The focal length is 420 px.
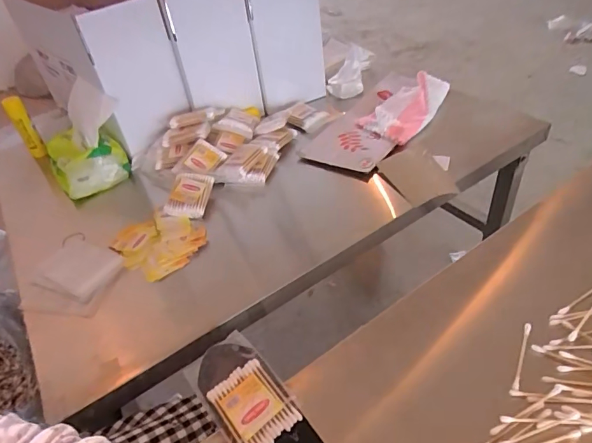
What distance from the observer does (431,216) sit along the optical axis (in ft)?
3.24

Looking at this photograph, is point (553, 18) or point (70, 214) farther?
point (553, 18)

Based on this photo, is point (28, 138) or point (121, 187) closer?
point (121, 187)

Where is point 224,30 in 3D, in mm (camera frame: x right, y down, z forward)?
(-123, -329, 728)

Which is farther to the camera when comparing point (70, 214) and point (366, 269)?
point (366, 269)

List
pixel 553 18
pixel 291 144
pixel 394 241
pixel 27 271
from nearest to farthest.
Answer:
pixel 27 271 < pixel 291 144 < pixel 394 241 < pixel 553 18

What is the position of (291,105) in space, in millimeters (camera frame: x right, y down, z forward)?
(-8, -220, 800)

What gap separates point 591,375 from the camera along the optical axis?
0.36 m

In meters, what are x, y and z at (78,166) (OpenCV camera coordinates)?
(-0.344, -0.088, 0.672)

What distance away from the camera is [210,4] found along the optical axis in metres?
0.70

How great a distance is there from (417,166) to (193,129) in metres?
0.37

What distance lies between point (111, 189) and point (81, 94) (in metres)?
0.15

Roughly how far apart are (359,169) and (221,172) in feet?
0.68

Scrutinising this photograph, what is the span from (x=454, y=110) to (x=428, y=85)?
6.6cm

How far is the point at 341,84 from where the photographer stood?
32.70 inches

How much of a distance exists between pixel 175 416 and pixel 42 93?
2.45 meters

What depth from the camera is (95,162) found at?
0.67 metres

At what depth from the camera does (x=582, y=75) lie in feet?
6.45

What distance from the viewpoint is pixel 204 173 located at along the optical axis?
64.9cm

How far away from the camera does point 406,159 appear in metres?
0.64

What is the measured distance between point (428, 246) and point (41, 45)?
914 mm

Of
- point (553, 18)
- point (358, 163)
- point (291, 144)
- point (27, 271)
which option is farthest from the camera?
point (553, 18)

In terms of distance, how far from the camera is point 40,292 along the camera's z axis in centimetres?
52.8
